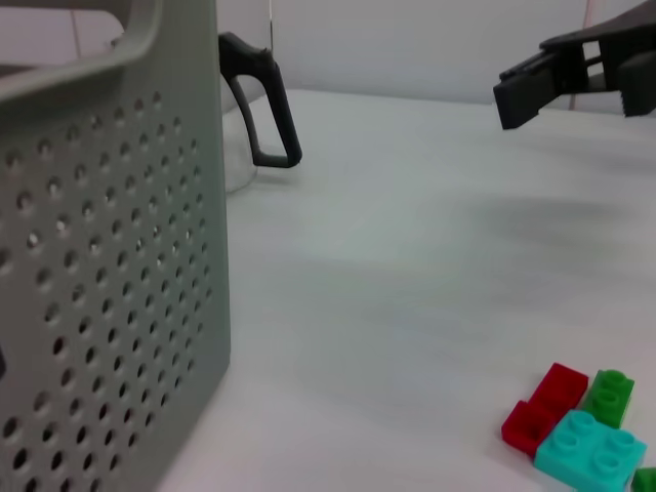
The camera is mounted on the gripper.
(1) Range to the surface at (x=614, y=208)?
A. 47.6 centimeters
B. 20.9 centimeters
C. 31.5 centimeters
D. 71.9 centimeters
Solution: A
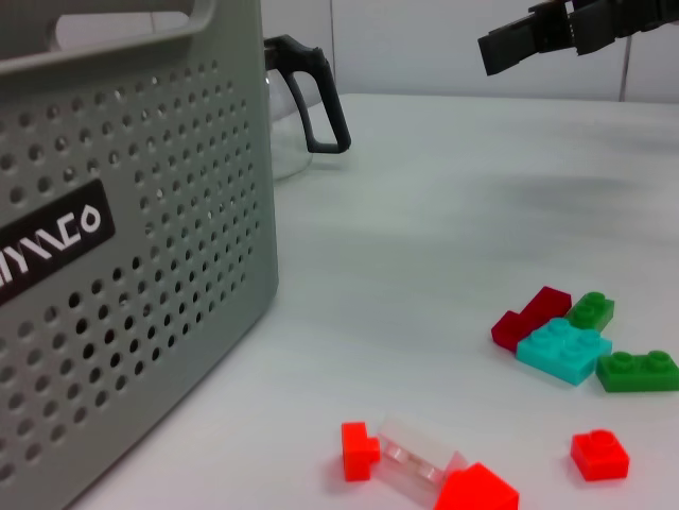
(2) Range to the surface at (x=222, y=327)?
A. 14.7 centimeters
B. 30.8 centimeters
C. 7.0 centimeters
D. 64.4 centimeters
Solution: B
